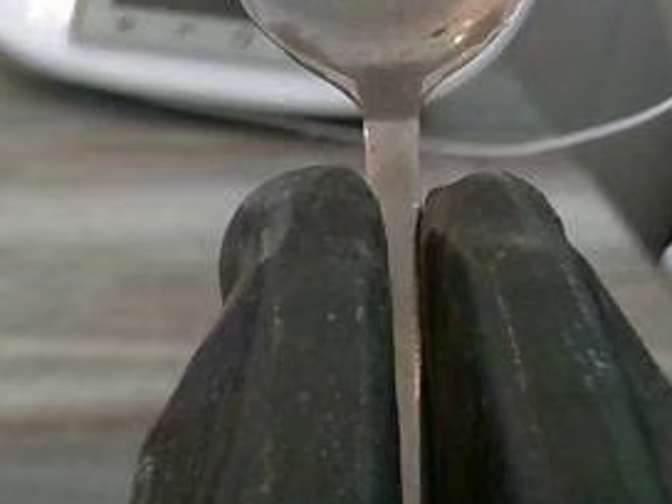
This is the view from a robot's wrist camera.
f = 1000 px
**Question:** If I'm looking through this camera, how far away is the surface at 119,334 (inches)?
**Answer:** about 11.4 inches

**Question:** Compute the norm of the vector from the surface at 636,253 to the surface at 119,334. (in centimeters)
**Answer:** about 19.6 centimeters

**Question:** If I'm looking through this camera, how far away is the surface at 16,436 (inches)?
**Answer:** about 9.8 inches

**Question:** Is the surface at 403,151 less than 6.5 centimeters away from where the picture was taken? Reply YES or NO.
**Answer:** NO

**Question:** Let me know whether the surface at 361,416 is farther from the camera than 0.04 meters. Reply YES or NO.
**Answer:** YES

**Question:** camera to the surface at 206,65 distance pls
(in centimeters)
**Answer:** about 40.8 centimeters

